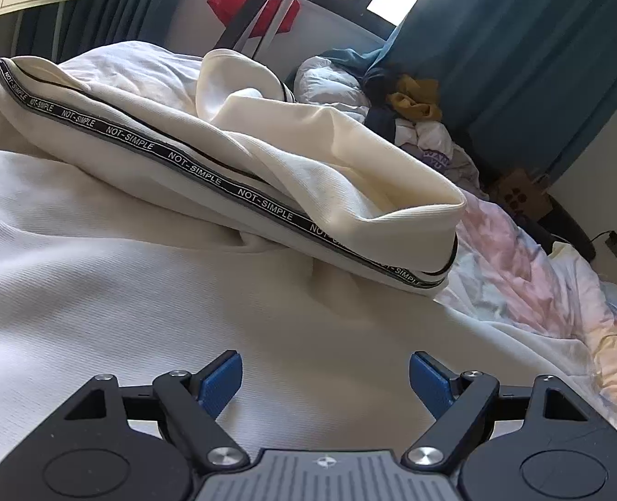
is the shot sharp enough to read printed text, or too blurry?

Sharp enough to read

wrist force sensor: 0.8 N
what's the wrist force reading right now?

The wrist force sensor reads 0.8 N.

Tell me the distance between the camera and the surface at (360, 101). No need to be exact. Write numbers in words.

One thousand one hundred fifty-three millimetres

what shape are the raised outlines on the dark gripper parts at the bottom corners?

Round, roughly oval from this angle

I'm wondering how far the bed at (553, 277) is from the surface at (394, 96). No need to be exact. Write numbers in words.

Eight hundred sixty-three millimetres

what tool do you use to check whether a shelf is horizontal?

A spirit level

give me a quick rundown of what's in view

A cream garment or cloth with a black lettered trim lies bunched up on pale fabric, with the gripper's two blue-tipped fingers in the foreground. Behind it are rumpled pastel bedding and a pile of clothes or cloth. Blue curtains hang at the back.

